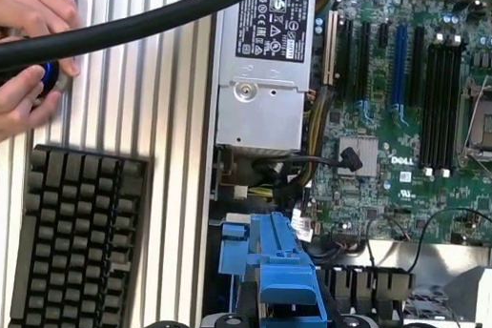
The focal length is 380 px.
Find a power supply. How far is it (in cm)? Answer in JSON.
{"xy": [264, 51], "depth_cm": 27.4}
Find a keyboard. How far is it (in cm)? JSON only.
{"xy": [70, 261], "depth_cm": 41.0}
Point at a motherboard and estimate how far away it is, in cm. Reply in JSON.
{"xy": [425, 100], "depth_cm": 42.9}
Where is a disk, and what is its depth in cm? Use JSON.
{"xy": [279, 261], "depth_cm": 13.6}
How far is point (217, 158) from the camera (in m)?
0.30
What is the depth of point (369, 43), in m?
0.42
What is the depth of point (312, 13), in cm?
27.5
